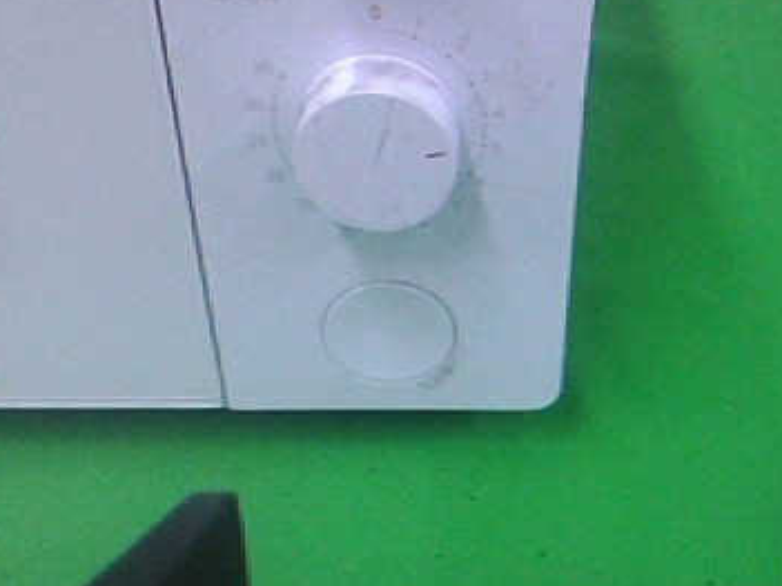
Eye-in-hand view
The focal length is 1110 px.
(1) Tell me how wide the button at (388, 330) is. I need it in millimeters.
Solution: 35mm
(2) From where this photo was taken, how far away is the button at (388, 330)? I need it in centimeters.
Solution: 29.4cm
